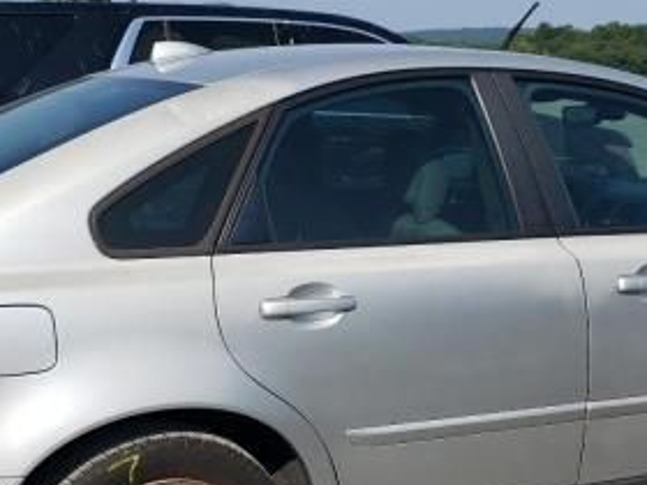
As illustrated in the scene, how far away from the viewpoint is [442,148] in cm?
363

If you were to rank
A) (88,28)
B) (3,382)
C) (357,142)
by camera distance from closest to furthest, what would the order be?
(3,382), (357,142), (88,28)

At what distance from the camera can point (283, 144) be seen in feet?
11.1

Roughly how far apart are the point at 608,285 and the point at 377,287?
2.38 ft

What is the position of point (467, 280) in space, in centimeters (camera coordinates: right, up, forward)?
(38, -10, 343)

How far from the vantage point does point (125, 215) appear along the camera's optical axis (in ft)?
10.3

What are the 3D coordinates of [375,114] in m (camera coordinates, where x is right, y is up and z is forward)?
(0.14, 0.34, 3.56)

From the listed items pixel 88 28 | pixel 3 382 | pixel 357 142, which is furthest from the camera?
pixel 88 28

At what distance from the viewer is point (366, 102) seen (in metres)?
3.55

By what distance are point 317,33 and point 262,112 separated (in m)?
5.42

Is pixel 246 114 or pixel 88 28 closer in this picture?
pixel 246 114

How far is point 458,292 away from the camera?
3409 millimetres

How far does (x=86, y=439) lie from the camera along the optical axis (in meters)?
2.98

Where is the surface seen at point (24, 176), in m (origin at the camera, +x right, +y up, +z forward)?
(-0.71, 0.15, 3.16)

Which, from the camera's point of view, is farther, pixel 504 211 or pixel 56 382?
pixel 504 211

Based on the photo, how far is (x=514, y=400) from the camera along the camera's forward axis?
349 centimetres

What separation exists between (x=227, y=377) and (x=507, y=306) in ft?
2.68

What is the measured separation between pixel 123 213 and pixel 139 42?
4.95 meters

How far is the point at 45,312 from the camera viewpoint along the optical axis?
2943 mm

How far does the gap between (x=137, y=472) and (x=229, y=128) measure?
89cm

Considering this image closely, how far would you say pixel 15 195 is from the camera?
10.1 feet

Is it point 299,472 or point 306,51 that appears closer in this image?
point 299,472

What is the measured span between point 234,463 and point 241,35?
5.64 metres
